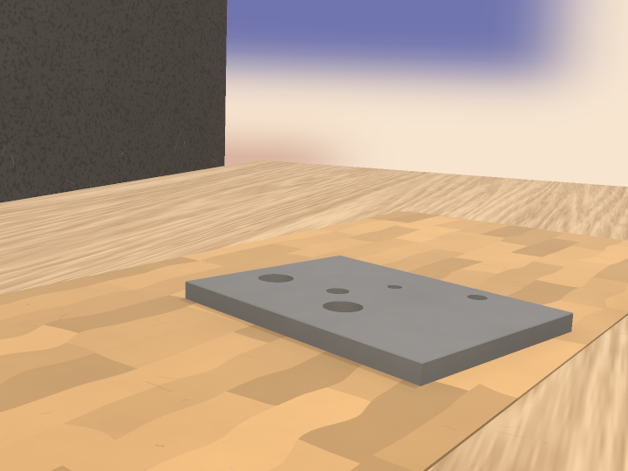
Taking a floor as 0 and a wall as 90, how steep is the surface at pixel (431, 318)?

0 deg.

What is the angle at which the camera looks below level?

11 deg.

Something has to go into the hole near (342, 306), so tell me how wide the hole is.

2.1 cm.

